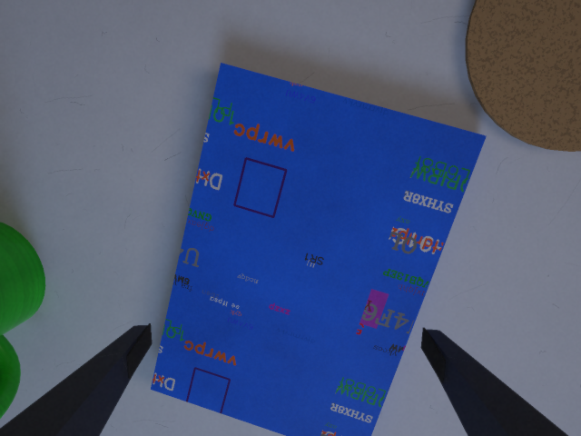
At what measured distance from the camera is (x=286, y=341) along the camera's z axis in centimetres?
21.8

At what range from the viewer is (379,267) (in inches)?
7.98

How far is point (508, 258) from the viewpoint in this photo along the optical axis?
0.676 ft

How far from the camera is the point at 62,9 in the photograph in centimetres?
21.0

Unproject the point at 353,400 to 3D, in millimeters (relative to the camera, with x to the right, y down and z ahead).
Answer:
(33, 95, 220)

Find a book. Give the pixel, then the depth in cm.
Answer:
[307, 254], 20.6 cm

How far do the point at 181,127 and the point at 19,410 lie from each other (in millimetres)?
214

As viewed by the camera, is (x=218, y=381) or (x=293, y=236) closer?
(x=293, y=236)

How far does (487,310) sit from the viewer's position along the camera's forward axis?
21.3cm

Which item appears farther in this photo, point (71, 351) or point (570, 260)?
point (71, 351)

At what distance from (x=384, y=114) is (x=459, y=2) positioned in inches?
2.32

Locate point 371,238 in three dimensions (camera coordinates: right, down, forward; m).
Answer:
(0.039, 0.010, 0.200)

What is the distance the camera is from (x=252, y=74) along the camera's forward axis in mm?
191

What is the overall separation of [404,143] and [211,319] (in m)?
0.131

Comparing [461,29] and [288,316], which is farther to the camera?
[288,316]

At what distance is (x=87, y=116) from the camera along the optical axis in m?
0.221

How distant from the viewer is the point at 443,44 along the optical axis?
190 millimetres

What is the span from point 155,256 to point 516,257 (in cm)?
18.8
